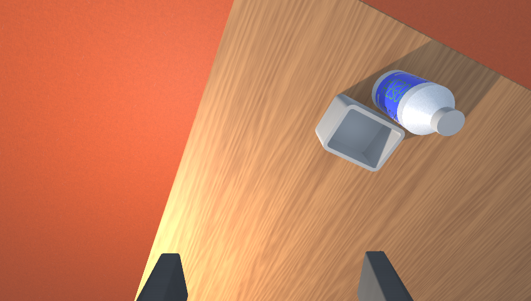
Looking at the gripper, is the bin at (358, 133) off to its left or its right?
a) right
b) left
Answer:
a) right
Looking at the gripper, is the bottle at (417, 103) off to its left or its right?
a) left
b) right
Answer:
b) right
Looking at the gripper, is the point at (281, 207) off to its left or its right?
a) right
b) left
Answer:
a) right
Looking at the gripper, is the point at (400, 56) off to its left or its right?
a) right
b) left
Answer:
a) right
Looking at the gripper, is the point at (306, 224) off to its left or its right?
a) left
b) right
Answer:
b) right
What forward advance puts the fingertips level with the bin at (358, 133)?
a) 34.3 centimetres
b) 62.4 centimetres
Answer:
a) 34.3 centimetres
